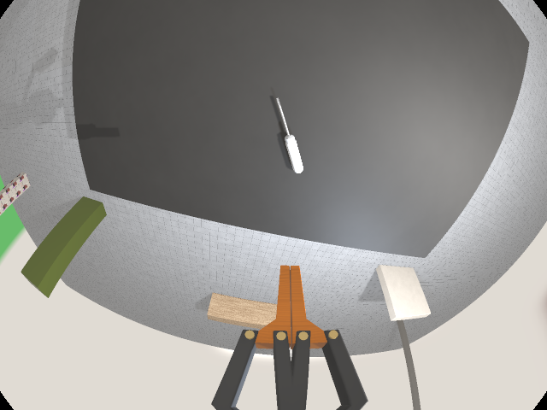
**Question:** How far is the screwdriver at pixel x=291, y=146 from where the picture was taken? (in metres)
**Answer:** 0.284 m

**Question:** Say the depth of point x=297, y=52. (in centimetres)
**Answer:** 21.6 cm

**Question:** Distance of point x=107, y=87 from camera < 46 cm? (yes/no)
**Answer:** Yes

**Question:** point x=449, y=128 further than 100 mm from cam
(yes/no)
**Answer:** Yes

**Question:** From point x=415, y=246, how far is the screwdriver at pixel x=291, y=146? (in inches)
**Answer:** 15.7 in

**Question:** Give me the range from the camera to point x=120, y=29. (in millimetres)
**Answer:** 174 mm

